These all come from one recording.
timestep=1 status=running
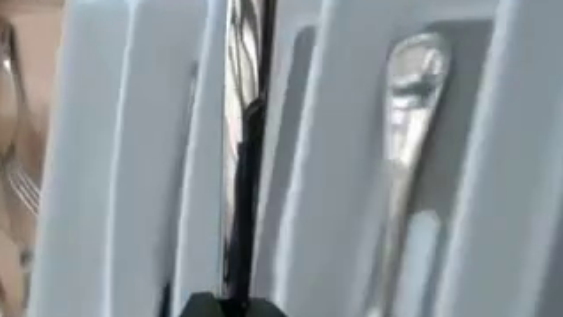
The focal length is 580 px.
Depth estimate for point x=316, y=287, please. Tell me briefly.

Roughly 21.9 centimetres from the viewpoint.

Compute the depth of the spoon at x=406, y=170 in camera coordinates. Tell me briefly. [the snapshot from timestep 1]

21.7 centimetres or so.

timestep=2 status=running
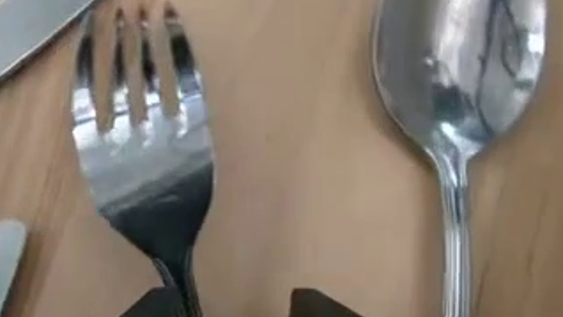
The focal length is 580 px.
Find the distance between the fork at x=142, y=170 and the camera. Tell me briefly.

That's 12.0 centimetres.

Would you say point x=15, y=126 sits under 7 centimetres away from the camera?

nope

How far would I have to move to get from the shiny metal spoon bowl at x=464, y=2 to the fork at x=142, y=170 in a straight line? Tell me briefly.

It's about 8.0 centimetres.

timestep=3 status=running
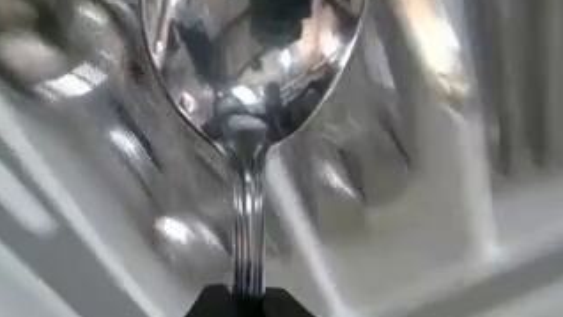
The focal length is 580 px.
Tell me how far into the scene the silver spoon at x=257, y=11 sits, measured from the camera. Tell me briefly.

Depth: 11.1 centimetres.

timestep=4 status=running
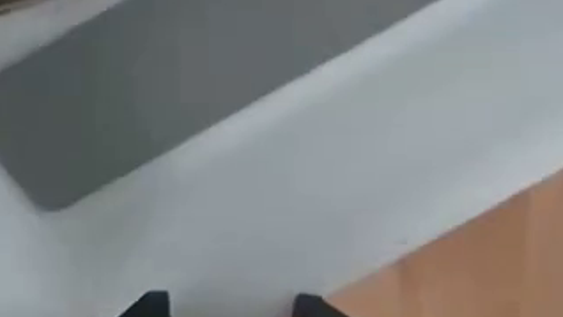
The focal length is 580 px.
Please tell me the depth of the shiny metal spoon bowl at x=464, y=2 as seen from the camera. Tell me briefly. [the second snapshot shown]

About 14.0 centimetres from the camera.

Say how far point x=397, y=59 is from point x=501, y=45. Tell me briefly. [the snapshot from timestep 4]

The distance is about 2.8 centimetres.

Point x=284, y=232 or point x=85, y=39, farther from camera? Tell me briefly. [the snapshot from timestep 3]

It would be point x=284, y=232.

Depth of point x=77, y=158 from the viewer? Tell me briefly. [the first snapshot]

About 32.9 centimetres.

